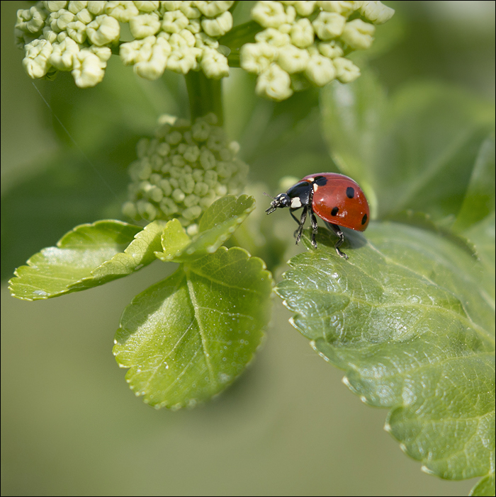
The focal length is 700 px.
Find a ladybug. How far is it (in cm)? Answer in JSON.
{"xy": [326, 204], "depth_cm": 5.3}
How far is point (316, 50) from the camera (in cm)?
4.9
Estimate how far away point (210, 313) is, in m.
0.050
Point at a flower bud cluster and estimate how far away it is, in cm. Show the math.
Location: (183, 172)
Endpoints: (124, 213), (227, 139)
Apparent size = sqrt((227 - 124)^2 + (213 - 139)^2) = 127 px
Real size ≈ 1.0 cm
Distance = focal length * real size / apparent size = 700 * 1.0 / 127 = 5.5 cm
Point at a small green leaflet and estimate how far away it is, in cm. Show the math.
Location: (195, 329)
Endpoints: (133, 390), (262, 261)
Apparent size = sqrt((262 - 133)^2 + (390 - 261)^2) = 182 px
Real size ≈ 1.3 cm
Distance = focal length * real size / apparent size = 700 * 1.3 / 182 = 5.0 cm
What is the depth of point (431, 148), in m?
0.072
